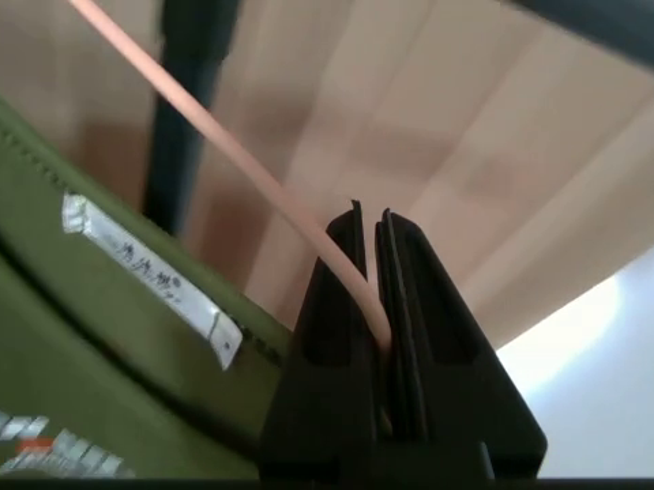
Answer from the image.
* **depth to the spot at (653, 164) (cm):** 56
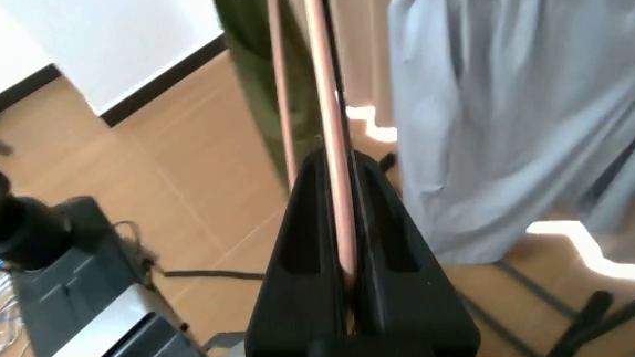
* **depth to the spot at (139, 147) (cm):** 185
